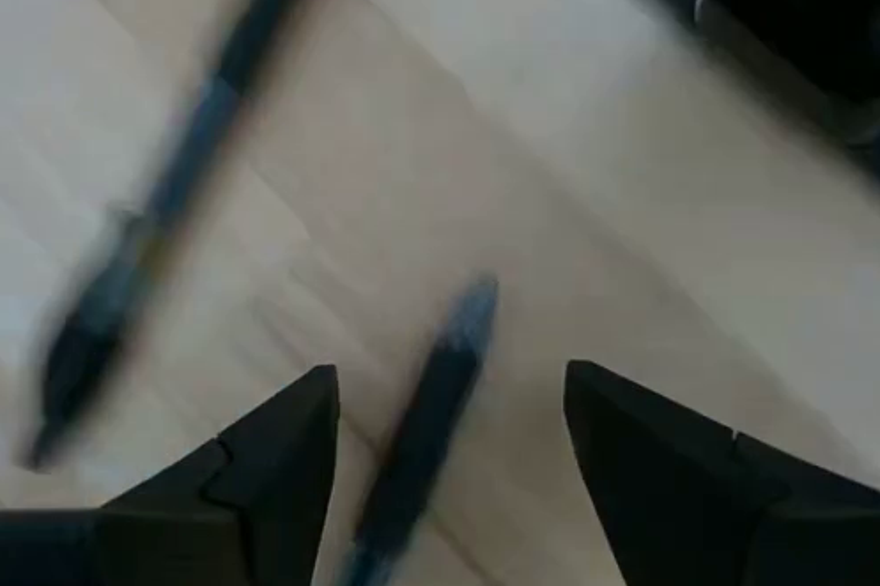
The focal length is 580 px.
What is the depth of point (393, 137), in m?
0.121
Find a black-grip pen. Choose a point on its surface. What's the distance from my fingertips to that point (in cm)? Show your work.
Where the fingertips would meet: at (449, 380), depth ~ 11.0 cm
Black-grip pen: at (427, 420), depth ~ 11.0 cm
Ahead = object depth - fingertip depth = 11.0 - 11.0 = 0.0 cm
Right of the fingertips ~ -0.4 cm
Down from the fingertips ~ 0.8 cm
Straight-line distance = sqrt(ahead**2 + right**2 + down**2) = sqrt(0.0**2 + (-0.4)**2 + 0.8**2) = 0.9 cm
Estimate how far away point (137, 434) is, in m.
0.114
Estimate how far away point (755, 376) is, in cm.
10.9
